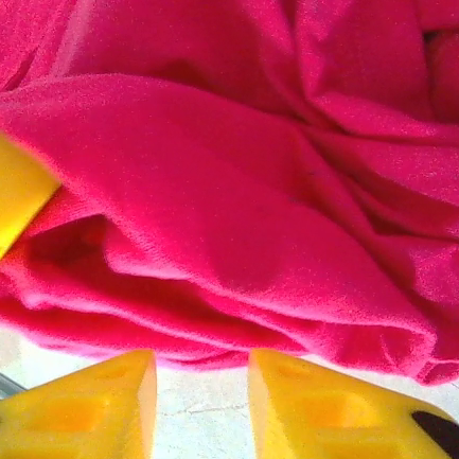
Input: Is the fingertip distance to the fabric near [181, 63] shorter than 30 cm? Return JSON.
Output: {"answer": true}
